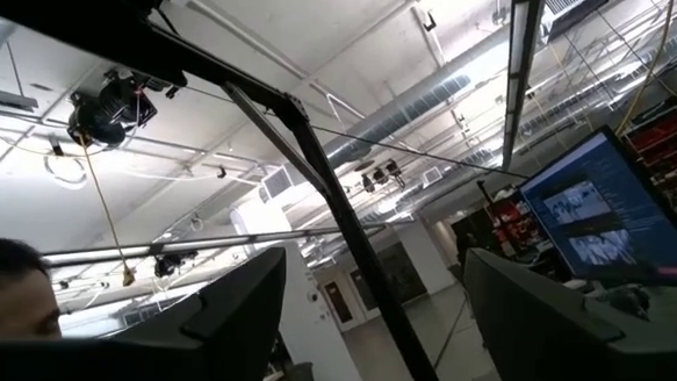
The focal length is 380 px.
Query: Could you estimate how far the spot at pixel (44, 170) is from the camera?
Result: 3.29 m
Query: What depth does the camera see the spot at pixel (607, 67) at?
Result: 5.84 m
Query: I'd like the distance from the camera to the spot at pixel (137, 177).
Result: 4.01 m
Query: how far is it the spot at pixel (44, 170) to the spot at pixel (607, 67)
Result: 7.45 m
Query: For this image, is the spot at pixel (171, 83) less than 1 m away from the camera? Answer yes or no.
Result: Yes
